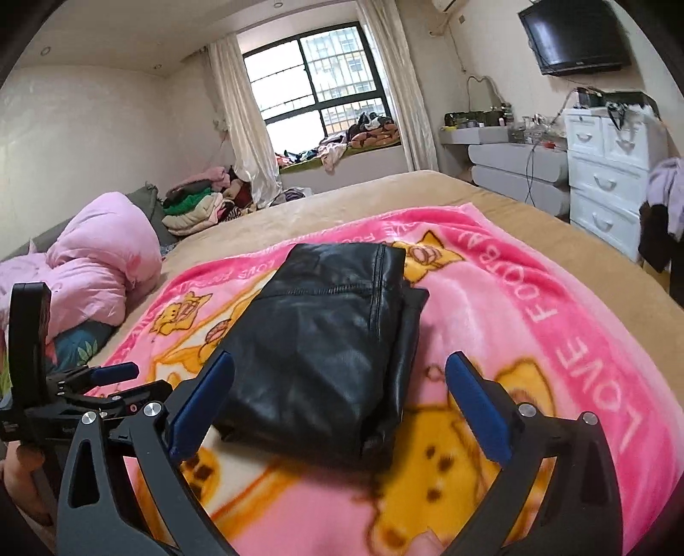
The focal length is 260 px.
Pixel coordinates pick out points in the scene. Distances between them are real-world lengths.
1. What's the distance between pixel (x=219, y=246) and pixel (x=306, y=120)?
2.68 m.
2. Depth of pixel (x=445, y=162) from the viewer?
2.57 m.
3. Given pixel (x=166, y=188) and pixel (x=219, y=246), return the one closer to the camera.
Pixel (x=219, y=246).
